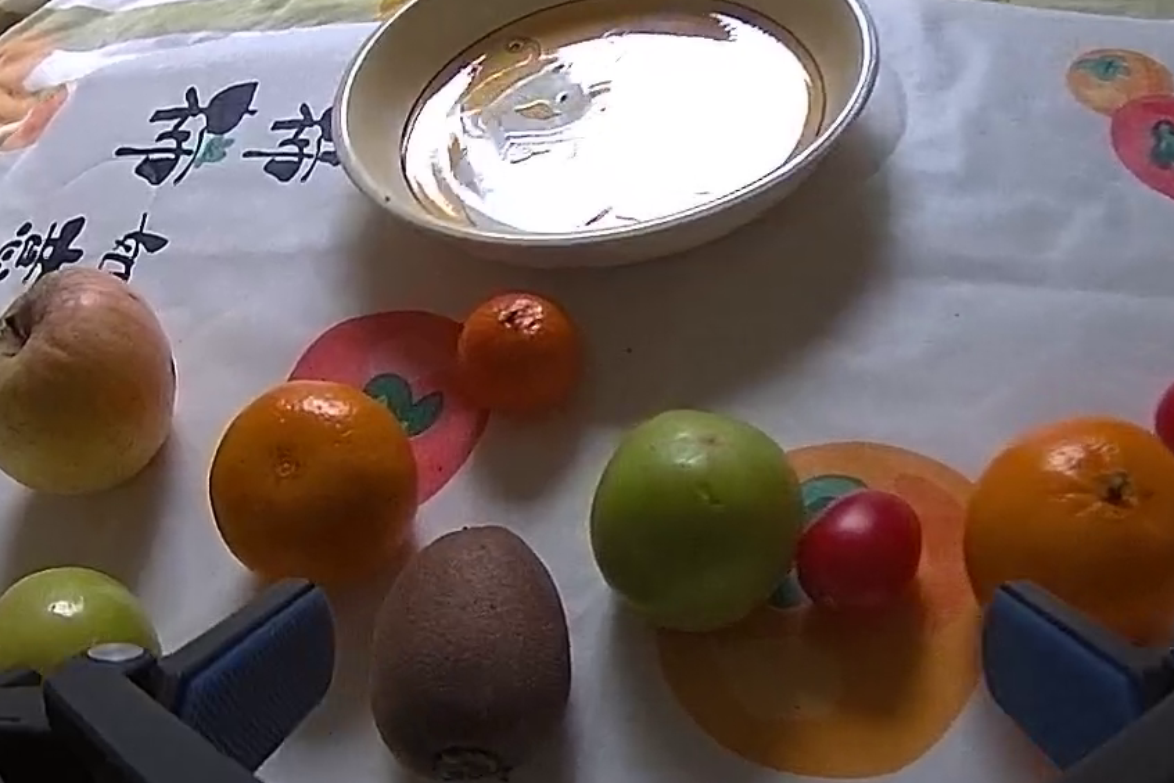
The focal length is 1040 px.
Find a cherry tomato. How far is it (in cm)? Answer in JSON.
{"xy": [861, 549], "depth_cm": 24.5}
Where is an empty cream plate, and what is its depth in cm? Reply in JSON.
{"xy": [362, 119], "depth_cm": 37.5}
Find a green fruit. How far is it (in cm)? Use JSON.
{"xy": [697, 517], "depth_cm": 23.7}
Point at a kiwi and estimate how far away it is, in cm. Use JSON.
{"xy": [473, 653], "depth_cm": 22.7}
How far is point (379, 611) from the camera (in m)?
0.252
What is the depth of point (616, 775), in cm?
23.9
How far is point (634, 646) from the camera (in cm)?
26.0
